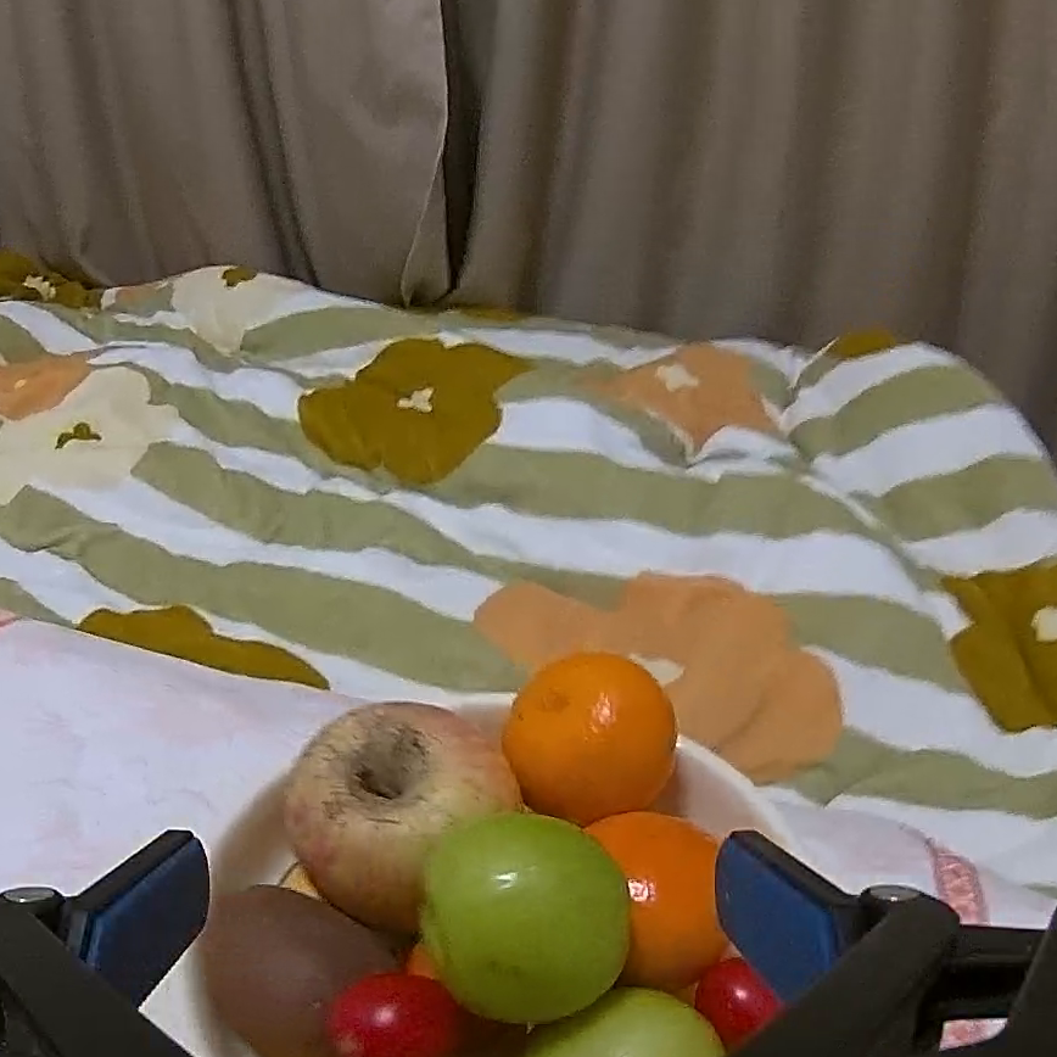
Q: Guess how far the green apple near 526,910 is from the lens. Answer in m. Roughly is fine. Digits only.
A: 0.20
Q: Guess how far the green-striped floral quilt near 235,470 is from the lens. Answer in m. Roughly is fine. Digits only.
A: 0.90
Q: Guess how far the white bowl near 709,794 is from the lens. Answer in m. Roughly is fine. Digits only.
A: 0.30
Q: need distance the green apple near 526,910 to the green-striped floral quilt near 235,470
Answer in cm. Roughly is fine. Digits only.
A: 77
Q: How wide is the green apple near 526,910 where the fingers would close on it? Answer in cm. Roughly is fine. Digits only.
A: 5
